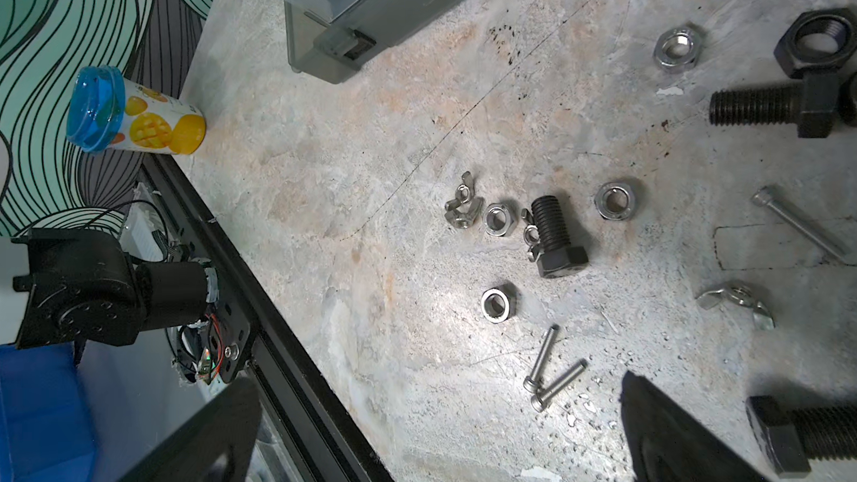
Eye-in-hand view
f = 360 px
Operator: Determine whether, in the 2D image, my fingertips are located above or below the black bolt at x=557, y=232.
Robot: below
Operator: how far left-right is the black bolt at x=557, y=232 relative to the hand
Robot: 6.8 cm to the right
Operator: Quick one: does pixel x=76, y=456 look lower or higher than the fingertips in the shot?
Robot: lower
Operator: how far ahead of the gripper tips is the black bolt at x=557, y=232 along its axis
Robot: 10.6 cm
